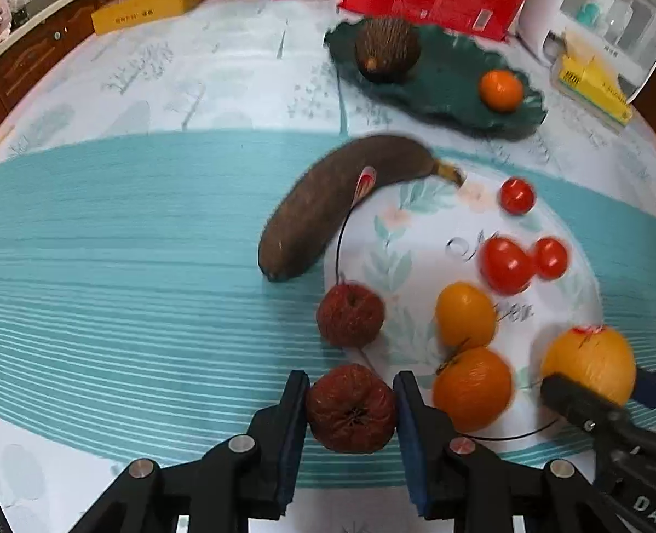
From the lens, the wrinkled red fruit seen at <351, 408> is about 9.5 cm away.
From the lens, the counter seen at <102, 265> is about 17.2 cm away.
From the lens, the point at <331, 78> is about 28.4 cm away.
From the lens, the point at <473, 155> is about 24.6 cm away.
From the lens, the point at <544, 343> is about 17.0 cm away.
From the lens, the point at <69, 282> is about 16.4 cm away.
